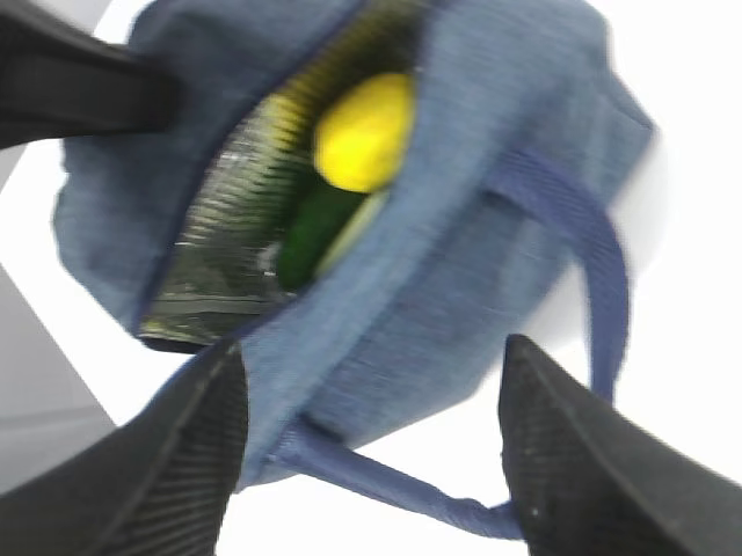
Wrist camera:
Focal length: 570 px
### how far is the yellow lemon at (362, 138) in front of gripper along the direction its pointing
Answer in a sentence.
Looking down the gripper's axis, the fingertips are behind the yellow lemon at (362, 138) by 0.184 m.

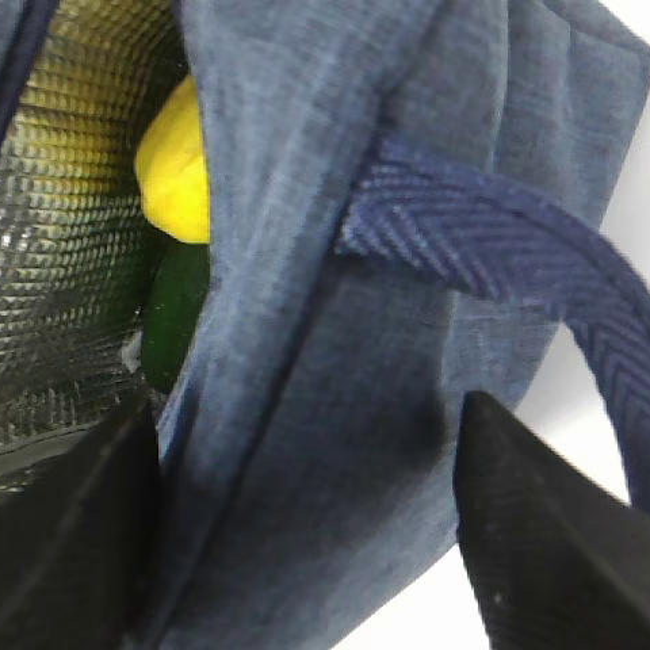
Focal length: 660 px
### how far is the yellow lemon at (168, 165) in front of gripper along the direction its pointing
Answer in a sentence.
Looking down the gripper's axis, the fingertips are behind the yellow lemon at (168, 165) by 0.119 m.

